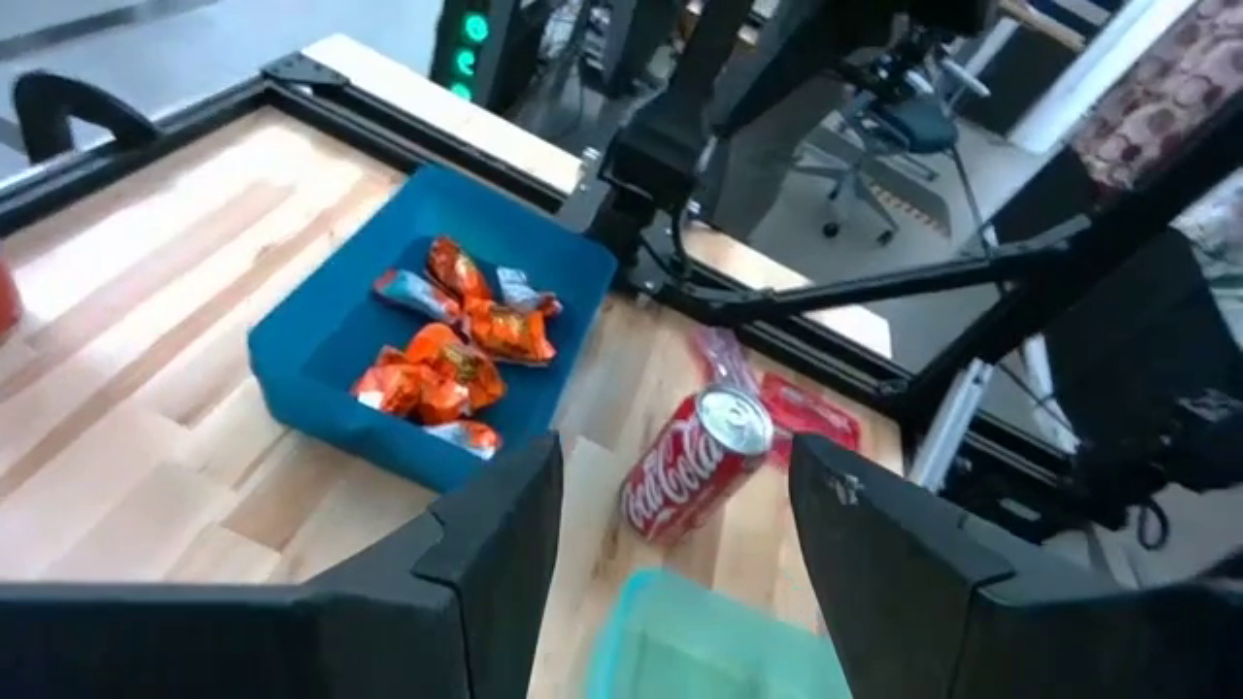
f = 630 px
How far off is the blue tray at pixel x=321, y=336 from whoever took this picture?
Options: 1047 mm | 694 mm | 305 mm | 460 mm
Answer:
460 mm
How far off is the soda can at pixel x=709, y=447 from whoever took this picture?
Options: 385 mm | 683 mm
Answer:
385 mm
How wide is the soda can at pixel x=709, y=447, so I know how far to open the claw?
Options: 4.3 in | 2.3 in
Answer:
2.3 in
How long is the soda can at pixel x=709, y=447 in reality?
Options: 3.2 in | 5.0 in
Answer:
5.0 in
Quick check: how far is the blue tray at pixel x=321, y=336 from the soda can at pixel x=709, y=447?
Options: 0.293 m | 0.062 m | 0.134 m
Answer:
0.293 m
